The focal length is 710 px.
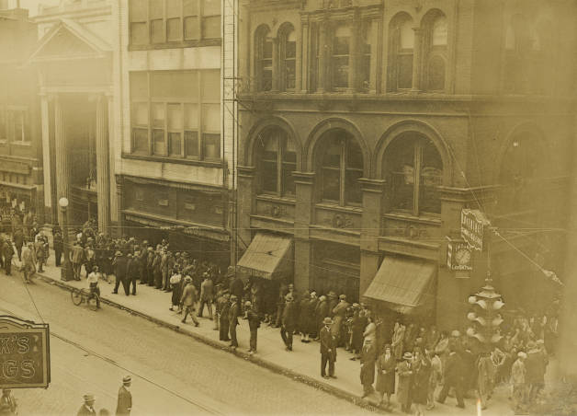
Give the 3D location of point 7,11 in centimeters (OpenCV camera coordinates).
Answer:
(-1530, -1070, 3853)

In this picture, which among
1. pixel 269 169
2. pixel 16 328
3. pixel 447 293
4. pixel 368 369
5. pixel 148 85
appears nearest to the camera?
pixel 16 328

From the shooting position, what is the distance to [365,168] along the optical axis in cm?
2319

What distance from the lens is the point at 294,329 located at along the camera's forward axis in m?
22.7

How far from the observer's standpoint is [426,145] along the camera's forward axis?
21.9 meters

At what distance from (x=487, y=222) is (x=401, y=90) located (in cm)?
508

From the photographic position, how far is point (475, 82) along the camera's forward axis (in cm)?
2056

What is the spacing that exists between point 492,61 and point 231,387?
1212cm

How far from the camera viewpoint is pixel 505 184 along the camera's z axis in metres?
22.3

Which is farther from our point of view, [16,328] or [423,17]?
[423,17]

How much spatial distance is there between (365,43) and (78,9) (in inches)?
677

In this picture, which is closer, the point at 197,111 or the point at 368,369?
the point at 368,369

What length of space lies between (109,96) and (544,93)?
1975cm

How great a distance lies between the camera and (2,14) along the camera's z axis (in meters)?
38.4

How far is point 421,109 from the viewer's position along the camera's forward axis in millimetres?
21531

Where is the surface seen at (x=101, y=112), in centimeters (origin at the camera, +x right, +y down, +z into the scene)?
(-899, -457, 3397)

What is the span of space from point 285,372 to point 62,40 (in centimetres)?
2229

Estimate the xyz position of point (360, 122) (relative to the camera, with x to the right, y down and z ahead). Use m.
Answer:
(2.36, -2.79, 23.17)

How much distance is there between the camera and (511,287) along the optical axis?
76.0 feet

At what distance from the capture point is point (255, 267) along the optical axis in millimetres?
25656

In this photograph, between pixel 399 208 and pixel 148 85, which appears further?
pixel 148 85

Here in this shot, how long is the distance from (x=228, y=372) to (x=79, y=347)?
16.0 ft

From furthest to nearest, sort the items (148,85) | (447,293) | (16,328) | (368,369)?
(148,85)
(447,293)
(368,369)
(16,328)
